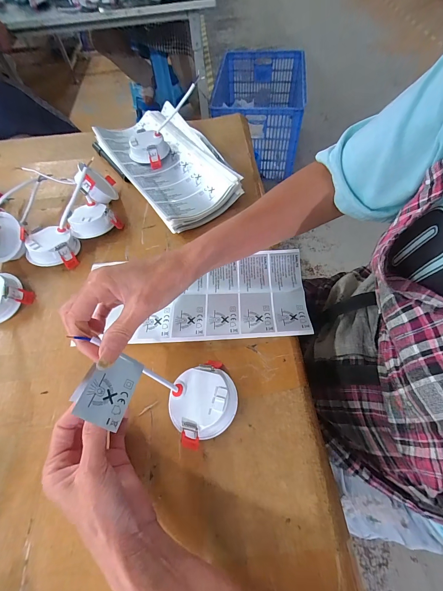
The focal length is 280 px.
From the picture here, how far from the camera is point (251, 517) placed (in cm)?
25.0

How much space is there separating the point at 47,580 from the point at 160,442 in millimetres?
134

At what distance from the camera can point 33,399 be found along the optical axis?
1.037 ft

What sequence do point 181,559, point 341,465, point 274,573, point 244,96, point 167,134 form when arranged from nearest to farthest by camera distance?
point 181,559
point 274,573
point 341,465
point 167,134
point 244,96

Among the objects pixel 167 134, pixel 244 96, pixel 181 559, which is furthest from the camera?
pixel 244 96

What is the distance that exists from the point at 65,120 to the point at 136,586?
1777 millimetres

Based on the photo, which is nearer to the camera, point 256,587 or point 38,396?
point 256,587

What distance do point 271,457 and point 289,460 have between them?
0.017 m

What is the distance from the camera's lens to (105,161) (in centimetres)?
54.3

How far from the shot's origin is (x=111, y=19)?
3.607 ft

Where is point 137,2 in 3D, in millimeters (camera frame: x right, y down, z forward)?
(-326, -1138, 1086)

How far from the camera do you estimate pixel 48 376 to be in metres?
0.330

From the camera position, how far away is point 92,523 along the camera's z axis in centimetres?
19.6

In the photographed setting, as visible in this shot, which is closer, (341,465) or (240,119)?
(341,465)

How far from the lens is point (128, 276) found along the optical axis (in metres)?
0.241

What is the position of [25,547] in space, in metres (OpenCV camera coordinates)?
(-0.174, 0.225, 0.249)

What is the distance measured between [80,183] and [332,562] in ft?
1.762

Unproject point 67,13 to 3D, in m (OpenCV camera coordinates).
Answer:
(-0.583, -1.064, 1.055)

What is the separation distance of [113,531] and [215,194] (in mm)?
412

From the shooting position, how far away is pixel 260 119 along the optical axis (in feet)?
4.699

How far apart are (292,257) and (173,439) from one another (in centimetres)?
26.4

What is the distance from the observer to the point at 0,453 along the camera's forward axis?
0.951 feet
